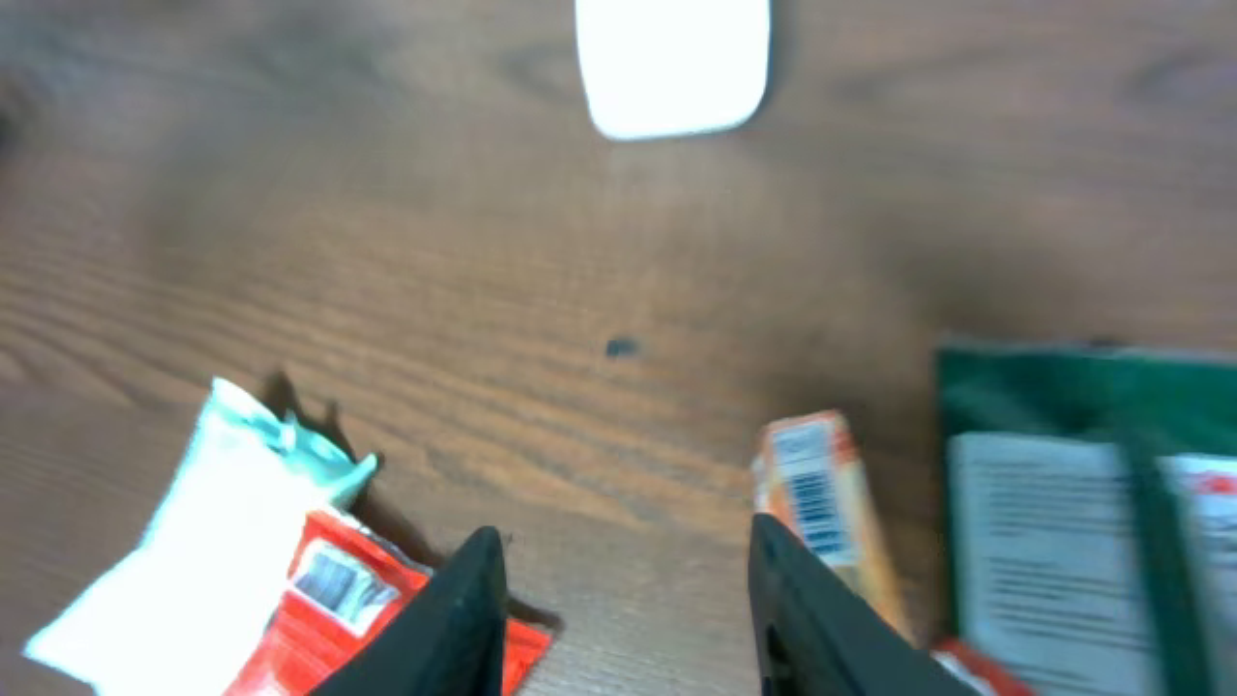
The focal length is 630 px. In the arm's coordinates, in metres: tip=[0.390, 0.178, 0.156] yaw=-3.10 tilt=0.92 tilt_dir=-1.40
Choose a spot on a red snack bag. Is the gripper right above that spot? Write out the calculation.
Red snack bag: at (354, 580)
Where the gripper would land: (679, 634)
Gap right in the image ≈ -0.120 m
Gap up in the image ≈ 0.016 m
Image right, in the arm's axes = (cos(yaw), sin(yaw)) = (cos(-3.10), sin(-3.10)) = (-0.999, -0.042)
Image up, in the arm's axes = (-sin(yaw), cos(yaw)) = (0.042, -0.999)
Move = gap right * image right + gap up * image up = -0.120 * (-0.999, -0.042) + 0.016 * (0.042, -0.999) = (0.121, -0.011) m
New position = tip + move = (0.390, 0.178) + (0.121, -0.011) = (0.511, 0.167) m
Distance to move = sqrt(0.121^2 + (-0.011)^2) = 0.121 m
Lined up (within 0.02 m)? 0.121 >= 0.02, so no
